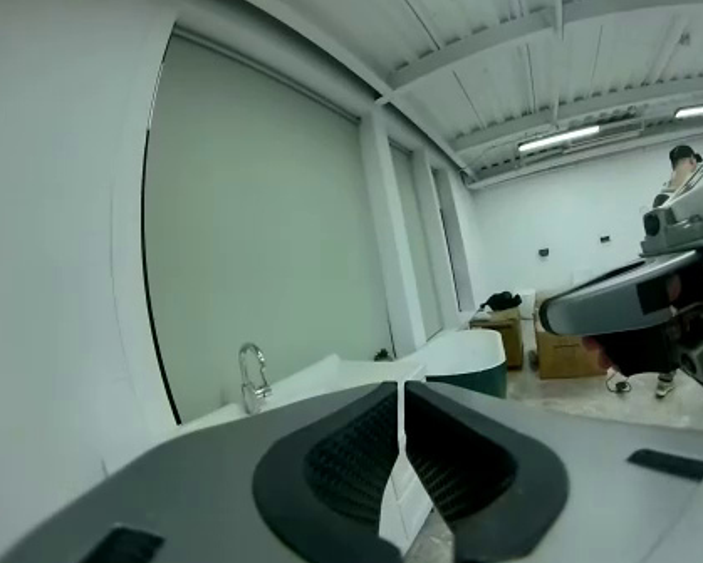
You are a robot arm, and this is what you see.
does the camera sit more than 8.3 ft from the point at (x=307, y=257)
(yes/no) no
Estimate depth: the point at (x=366, y=258). (Unit: feet) 6.1
Camera distance of the point at (x=514, y=136) (feet)? 8.9
Does the point at (x=232, y=143) lie farther from the camera than the point at (x=324, y=170)? (yes/no) no
Tell me how much more distant the point at (x=333, y=89) is than the point at (x=604, y=319). (Unit: feet) 4.8
How far is the point at (x=232, y=143) from the point at (x=366, y=258) (feet)? 3.7
